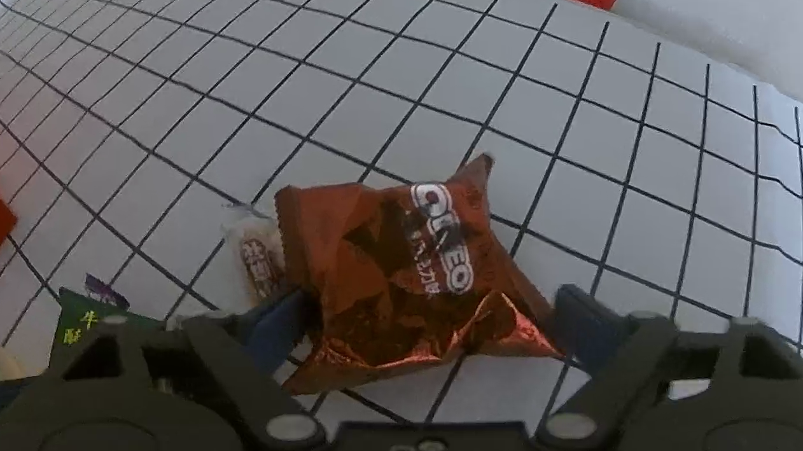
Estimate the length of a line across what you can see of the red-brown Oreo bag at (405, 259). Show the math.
Real size ~ 5.9 cm
Edge pixels: (395, 187), (422, 368)
Apparent size = sqrt((422 - 395)**2 + (368 - 187)**2) = 183 px
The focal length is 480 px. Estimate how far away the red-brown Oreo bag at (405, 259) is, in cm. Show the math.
Depth = focal length * real size / apparent size = 480 * 5.9 / 183 = 15.5 cm
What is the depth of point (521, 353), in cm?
15.4
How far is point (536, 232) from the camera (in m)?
0.203
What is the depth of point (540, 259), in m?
0.196
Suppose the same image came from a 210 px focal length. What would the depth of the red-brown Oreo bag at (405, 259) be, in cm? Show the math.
Depth = focal length * real size / apparent size = 210 * 5.9 / 183 = 6.8 cm
